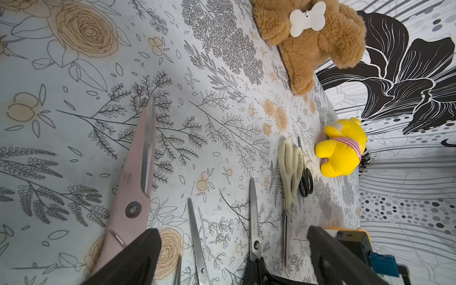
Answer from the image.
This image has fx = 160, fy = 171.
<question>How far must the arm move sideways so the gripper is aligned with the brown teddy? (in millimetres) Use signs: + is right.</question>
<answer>177</answer>
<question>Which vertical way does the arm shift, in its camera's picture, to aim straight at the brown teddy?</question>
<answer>up</answer>
